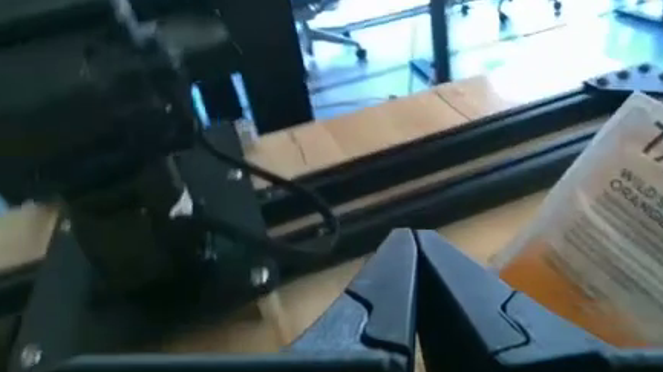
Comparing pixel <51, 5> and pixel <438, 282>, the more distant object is pixel <51, 5>.
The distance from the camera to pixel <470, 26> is 294.8 cm.
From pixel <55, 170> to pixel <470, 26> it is 306.8 cm.
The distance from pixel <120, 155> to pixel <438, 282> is 16.7 cm.
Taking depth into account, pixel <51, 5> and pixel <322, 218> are 16.7 cm apart.
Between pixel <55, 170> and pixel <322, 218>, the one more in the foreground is pixel <55, 170>.
